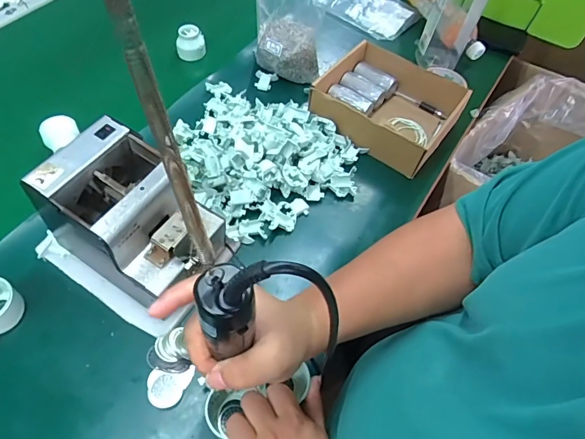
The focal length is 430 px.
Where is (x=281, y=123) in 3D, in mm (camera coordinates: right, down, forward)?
(-18, -150, 664)

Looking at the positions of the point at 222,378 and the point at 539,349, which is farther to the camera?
the point at 222,378

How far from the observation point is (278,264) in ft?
0.75

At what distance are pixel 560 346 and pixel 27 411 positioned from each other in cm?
50.1

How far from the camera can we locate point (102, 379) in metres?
0.48

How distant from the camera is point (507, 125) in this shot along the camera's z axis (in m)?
0.85

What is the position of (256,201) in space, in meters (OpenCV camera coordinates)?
(-0.053, -0.026, 0.617)

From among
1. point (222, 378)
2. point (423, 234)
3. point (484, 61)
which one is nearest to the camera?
point (222, 378)

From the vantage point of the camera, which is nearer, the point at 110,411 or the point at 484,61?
the point at 110,411

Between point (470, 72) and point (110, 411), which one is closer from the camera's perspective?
point (110, 411)

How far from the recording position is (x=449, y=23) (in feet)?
2.74

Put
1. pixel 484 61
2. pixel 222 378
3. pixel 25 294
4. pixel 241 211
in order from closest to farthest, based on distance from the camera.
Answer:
1. pixel 222 378
2. pixel 25 294
3. pixel 241 211
4. pixel 484 61

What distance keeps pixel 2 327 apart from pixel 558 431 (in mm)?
548

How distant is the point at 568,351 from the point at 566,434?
0.154 feet

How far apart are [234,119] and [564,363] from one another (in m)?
0.53

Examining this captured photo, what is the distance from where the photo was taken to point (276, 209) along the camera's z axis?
0.62 m

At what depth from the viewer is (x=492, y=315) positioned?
0.33 metres

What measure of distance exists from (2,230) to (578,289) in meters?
1.12

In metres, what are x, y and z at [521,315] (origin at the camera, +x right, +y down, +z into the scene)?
(0.159, 0.067, 0.307)

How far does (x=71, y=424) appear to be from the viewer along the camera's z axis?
0.45 m

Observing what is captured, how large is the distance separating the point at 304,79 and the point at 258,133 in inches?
8.35

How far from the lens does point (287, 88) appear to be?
786 mm

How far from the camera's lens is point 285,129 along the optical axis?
2.157ft
